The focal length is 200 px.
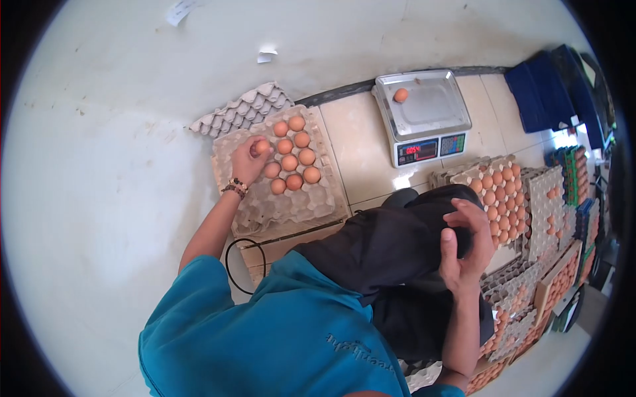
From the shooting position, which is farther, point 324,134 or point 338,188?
point 324,134

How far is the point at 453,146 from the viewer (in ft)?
2.022

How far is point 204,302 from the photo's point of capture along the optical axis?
0.183 metres

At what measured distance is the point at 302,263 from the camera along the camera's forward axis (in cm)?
39.0

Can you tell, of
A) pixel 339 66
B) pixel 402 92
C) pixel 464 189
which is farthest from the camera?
pixel 402 92

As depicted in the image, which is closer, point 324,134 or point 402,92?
point 402,92

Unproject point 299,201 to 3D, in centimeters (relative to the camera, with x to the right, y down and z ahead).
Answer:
(-3.8, 2.6, 54.9)

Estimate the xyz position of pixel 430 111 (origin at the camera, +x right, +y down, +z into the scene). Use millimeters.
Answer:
(398, -275, 572)

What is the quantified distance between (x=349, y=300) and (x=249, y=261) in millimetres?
381

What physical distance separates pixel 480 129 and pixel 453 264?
0.768 m

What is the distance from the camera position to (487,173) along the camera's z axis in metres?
0.434

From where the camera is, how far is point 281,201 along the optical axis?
0.550 meters

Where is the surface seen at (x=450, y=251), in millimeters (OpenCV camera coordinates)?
(169, 73, 201)

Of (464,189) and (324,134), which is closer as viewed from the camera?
(464,189)

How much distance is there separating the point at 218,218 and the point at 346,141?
1.723 feet

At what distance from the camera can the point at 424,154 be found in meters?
0.641

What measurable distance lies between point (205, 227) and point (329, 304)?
0.270 metres

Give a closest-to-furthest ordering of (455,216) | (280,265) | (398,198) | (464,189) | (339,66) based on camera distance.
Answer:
1. (455,216)
2. (464,189)
3. (280,265)
4. (339,66)
5. (398,198)

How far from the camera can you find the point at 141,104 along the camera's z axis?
0.345 m

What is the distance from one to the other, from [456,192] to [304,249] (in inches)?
13.03

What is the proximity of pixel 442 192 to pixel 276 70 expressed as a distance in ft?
1.544

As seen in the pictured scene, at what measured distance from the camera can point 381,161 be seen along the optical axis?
705 millimetres

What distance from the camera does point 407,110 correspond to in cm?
59.0
